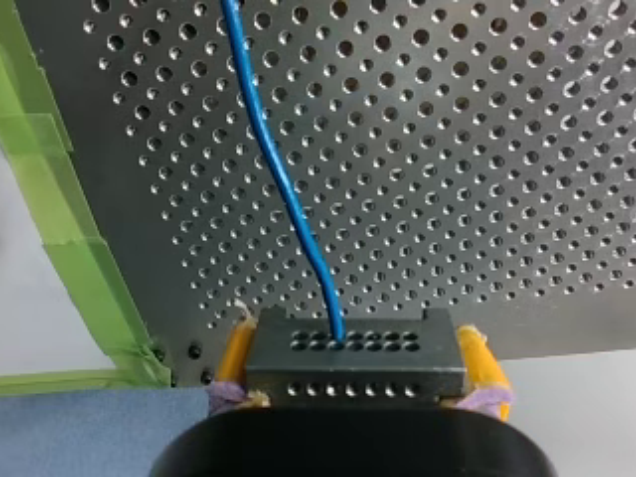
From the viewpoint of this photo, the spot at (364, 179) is 0.374 m away.
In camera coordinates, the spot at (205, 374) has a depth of 0.489 m.
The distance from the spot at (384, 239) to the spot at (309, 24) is 0.145 m.
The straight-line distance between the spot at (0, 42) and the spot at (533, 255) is 0.341 m.
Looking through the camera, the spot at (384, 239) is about 0.396 m away.
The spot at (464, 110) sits 0.340 m from the camera.
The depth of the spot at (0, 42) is 0.332 m.
